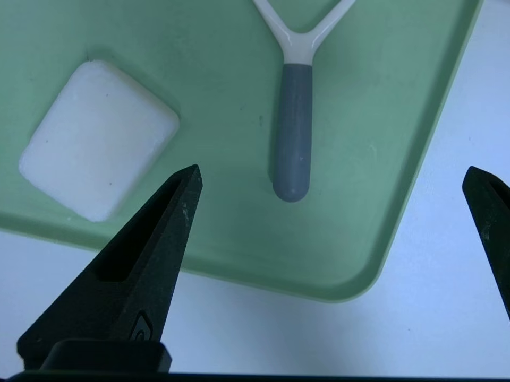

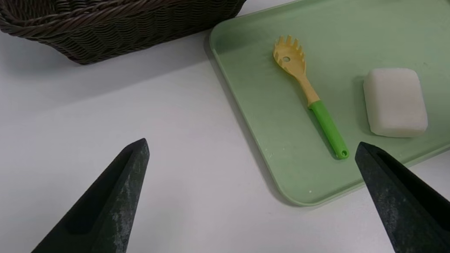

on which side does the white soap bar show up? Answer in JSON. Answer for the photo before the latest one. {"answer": "left"}
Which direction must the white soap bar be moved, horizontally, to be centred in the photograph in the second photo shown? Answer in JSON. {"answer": "left"}
